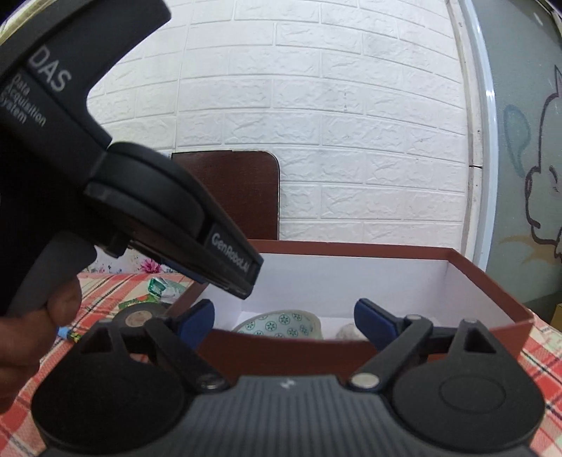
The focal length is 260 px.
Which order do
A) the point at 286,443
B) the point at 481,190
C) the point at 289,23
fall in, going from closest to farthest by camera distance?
the point at 286,443 < the point at 289,23 < the point at 481,190

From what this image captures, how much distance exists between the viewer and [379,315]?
10.2 centimetres

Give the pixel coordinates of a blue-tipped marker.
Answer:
(68, 333)

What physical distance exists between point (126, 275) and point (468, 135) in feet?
2.756

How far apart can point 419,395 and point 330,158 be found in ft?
1.623

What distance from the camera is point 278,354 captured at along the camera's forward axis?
0.132m

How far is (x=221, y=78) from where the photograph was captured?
0.440 metres

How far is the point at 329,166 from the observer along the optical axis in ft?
1.646

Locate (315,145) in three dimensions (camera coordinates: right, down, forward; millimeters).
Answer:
(56, -180, 489)

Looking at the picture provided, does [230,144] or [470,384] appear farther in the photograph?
[230,144]

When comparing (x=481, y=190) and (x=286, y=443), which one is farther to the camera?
(x=481, y=190)

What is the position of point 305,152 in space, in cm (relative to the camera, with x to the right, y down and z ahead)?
(3.6, -16.6, 49.2)

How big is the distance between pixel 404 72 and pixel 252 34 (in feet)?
1.130

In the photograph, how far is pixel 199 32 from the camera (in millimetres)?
409

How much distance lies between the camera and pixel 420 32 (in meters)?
0.438

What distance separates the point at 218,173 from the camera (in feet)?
1.525

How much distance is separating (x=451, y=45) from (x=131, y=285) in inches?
36.76

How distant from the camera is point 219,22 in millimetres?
407
